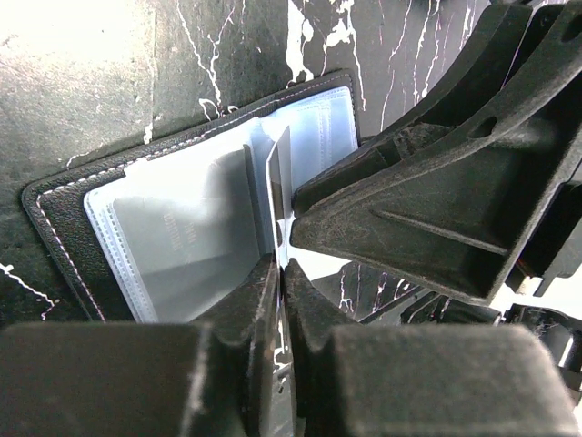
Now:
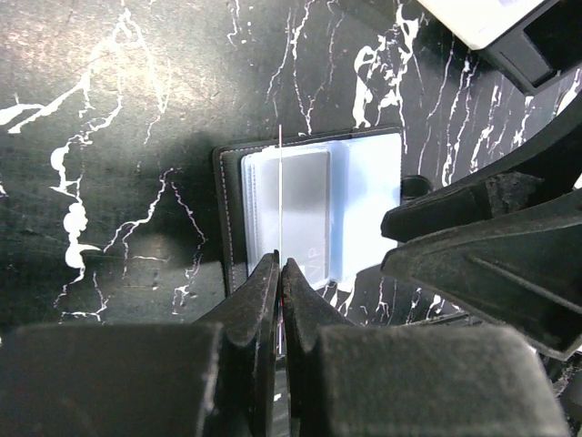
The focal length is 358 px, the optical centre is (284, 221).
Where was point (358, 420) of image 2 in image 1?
on the gripper
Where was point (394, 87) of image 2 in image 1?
[344, 15]
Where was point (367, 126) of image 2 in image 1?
[309, 78]
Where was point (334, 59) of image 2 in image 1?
out of view
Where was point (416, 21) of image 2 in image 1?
out of view
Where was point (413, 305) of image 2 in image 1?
[379, 290]
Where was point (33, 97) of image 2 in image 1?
out of view
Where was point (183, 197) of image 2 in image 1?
out of view
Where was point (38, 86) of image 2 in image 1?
out of view
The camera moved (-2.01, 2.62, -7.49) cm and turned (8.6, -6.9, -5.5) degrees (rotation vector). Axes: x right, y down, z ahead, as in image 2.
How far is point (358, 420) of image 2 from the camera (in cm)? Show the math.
Same point in image 1: it moves with the camera, so can't triangulate
Depth: about 2.9 cm
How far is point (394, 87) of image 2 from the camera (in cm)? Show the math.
Same point in image 1: (344, 15)
Lens distortion: small
Without the rotation = (344, 15) rotated by (-8.6, 6.9, 5.5) degrees = (400, 85)
Parallax in x = 400 - 394 = 6 px, too small to triangulate
Depth: about 25.6 cm
